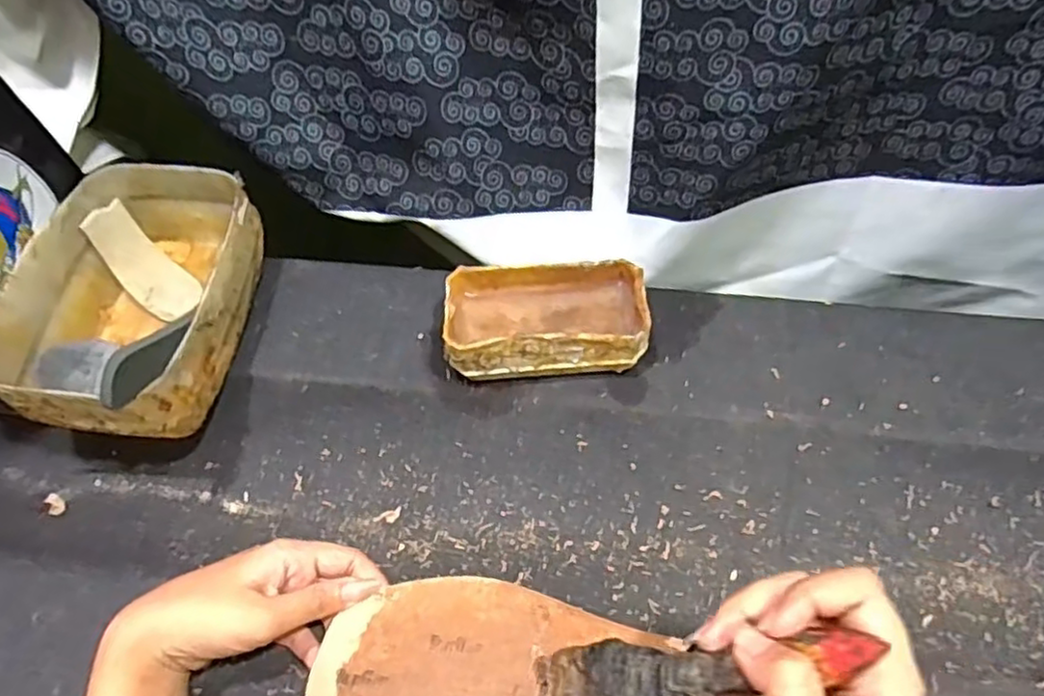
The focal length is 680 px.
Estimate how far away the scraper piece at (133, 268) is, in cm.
48.2
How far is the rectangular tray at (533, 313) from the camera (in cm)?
44.3
